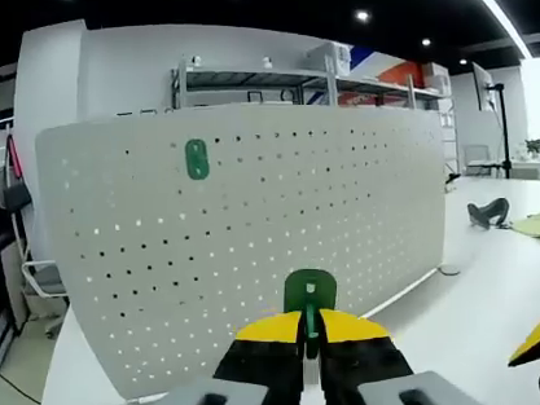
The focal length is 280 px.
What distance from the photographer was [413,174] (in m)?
0.472

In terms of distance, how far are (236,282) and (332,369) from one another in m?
0.284

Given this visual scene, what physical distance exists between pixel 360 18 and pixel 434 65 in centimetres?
211.8

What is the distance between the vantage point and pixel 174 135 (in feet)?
0.924

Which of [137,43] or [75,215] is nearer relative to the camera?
[75,215]

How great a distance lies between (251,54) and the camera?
2782 mm

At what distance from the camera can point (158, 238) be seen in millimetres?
288

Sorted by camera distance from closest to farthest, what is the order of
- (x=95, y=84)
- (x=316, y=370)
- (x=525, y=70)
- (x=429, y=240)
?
(x=316, y=370) → (x=429, y=240) → (x=95, y=84) → (x=525, y=70)

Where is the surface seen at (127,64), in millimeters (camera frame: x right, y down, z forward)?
(-1465, -1319, 2202)

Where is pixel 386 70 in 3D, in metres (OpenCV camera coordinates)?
(1.858, -2.149, 3.789)

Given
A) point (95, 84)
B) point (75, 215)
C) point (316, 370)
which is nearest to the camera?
point (75, 215)

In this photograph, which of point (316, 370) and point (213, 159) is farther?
point (316, 370)

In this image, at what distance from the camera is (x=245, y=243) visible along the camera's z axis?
0.335 meters

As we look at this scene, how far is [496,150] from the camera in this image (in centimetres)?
376.7

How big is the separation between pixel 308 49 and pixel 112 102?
2.435 metres

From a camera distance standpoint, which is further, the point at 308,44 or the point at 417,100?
the point at 417,100

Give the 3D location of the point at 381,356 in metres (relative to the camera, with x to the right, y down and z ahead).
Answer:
(0.030, 0.045, 0.065)

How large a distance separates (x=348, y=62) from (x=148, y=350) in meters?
3.256

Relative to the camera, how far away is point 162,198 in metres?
0.286

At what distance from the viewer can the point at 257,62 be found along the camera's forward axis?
9.243 feet

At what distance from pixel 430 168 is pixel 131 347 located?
0.614 meters

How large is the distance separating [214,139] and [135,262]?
16.7 cm

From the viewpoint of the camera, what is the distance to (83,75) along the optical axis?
2008mm
